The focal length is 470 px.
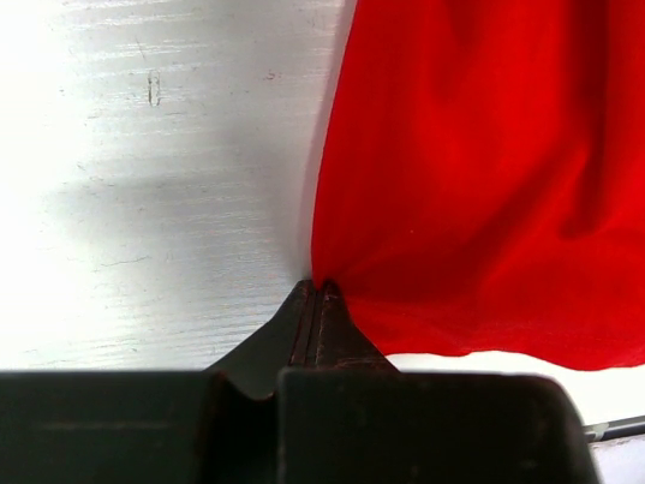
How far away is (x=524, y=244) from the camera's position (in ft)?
0.473

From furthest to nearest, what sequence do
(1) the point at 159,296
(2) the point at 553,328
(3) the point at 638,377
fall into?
(3) the point at 638,377 > (2) the point at 553,328 > (1) the point at 159,296

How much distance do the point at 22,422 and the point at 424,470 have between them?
0.028 m

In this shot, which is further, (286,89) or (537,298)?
(537,298)

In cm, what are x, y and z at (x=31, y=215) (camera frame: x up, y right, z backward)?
(0.7, -7.3, -12.0)

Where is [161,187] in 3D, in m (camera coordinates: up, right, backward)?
(0.014, -0.041, -0.120)

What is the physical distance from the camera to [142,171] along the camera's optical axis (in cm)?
11.7

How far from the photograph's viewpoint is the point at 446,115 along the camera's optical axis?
4.52 inches

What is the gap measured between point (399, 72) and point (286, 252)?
0.199ft

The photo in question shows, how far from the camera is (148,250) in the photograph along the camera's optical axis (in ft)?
0.435

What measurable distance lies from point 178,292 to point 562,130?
11.9 centimetres

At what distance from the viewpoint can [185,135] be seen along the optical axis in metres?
0.112

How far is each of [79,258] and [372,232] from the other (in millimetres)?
82

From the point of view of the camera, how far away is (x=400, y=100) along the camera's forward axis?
0.110m

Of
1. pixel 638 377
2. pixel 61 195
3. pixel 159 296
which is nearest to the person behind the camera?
pixel 61 195

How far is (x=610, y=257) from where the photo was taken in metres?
0.155

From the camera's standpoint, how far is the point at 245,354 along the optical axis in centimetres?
8.8

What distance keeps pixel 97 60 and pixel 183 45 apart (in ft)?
0.059

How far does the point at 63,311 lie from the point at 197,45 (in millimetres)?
92

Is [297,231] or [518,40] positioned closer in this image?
[518,40]

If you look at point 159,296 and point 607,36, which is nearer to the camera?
point 607,36

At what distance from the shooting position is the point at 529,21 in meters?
0.103

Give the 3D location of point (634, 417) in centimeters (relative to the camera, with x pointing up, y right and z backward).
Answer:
(-9.7, 17.3, -25.4)
